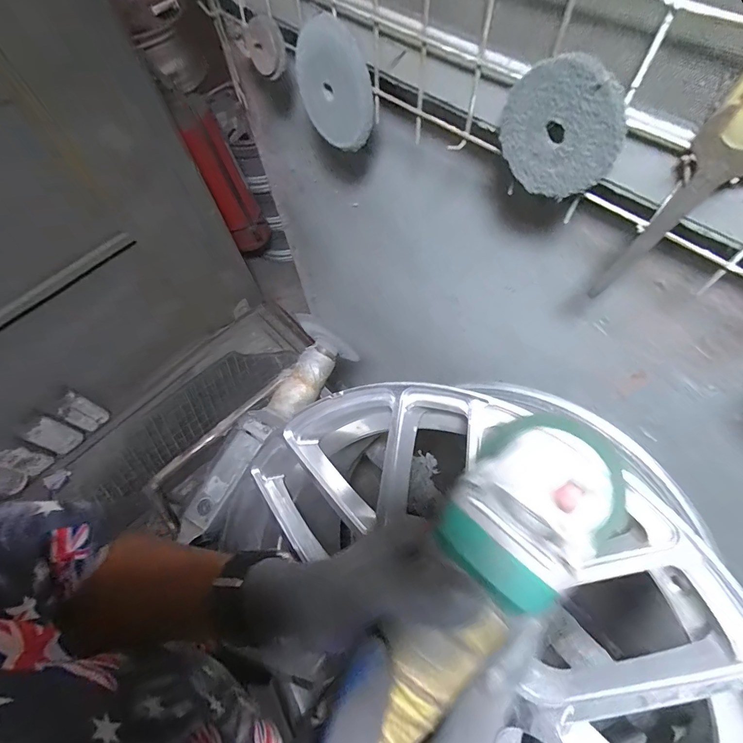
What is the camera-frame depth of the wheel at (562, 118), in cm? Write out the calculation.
Opposite edges: (561, 54), (561, 201)
Physical size across the line of sight ≈ 10.1 cm
Size in pixels = 201 - 54 = 147 px
Focal length ≈ 380 px
Distance = focal length * physical size / size in pixels = 380 * 10.1 / 147 = 26.1 cm
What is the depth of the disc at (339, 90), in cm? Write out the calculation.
Opposite edges: (313, 16), (356, 152)
Physical size across the line of sight ≈ 14.6 cm
Size in pixels = sqrt((356 - 313)^2 + (152 - 16)^2) = 143 px
Distance = focal length * physical size / size in pixels = 380 * 14.6 / 143 = 38.8 cm
